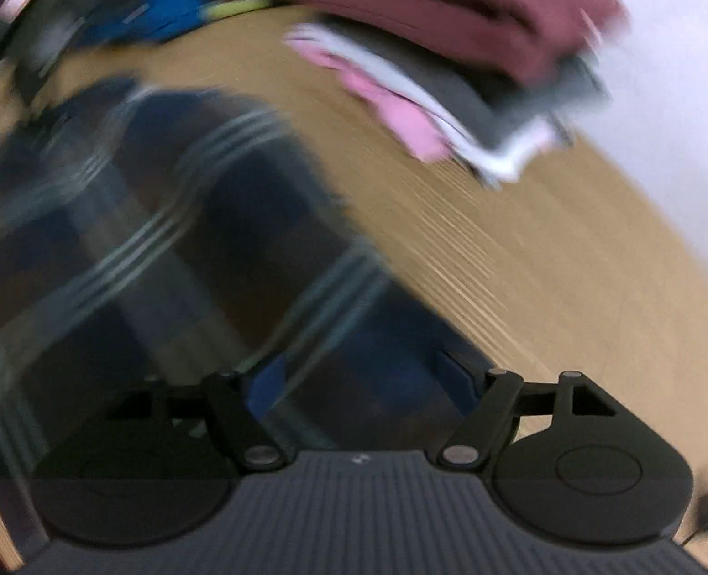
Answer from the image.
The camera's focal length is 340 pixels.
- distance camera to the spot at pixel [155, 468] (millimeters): 50
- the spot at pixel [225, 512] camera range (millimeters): 42
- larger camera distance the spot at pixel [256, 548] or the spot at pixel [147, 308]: spot at pixel [147, 308]
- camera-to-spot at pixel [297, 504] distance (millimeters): 45
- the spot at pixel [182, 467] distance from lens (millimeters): 51
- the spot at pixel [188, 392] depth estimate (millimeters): 89
